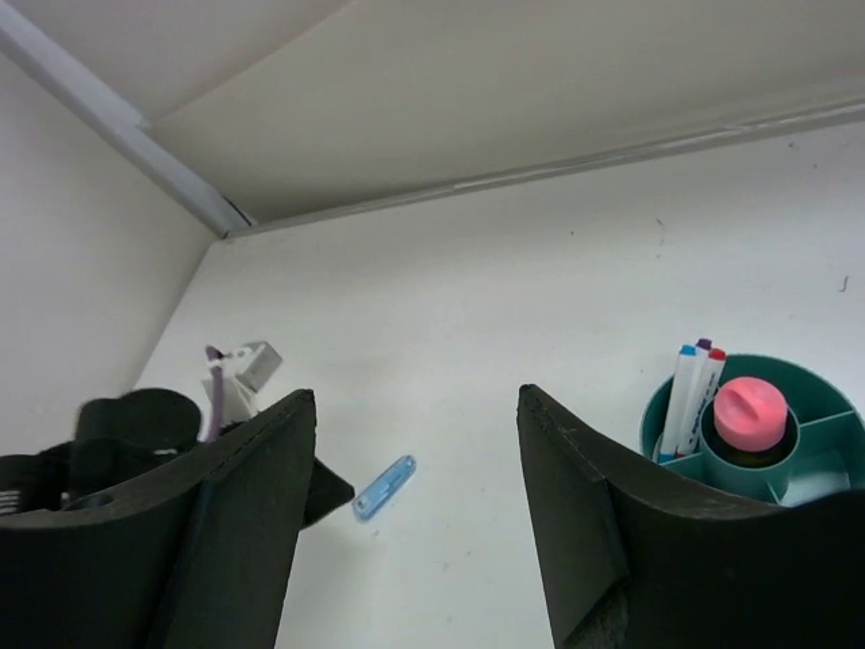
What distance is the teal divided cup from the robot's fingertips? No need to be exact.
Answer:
0.42 m
